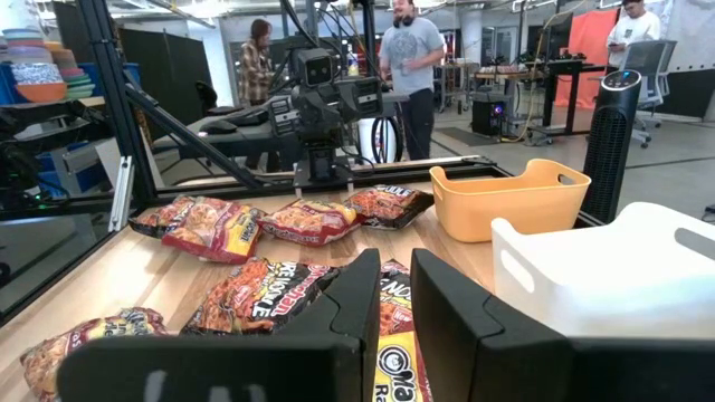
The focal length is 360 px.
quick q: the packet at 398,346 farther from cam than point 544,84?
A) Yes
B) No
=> B
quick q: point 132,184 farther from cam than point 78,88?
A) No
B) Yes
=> A
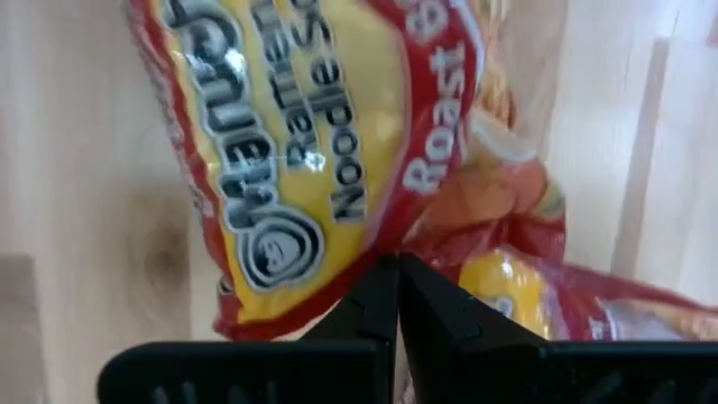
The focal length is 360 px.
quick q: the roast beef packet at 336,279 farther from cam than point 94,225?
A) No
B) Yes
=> A
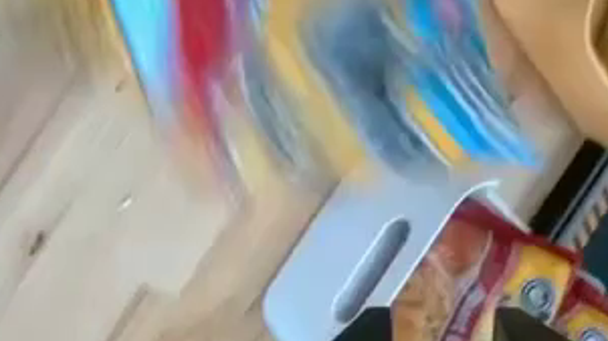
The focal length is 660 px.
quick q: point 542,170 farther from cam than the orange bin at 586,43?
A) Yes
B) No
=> A
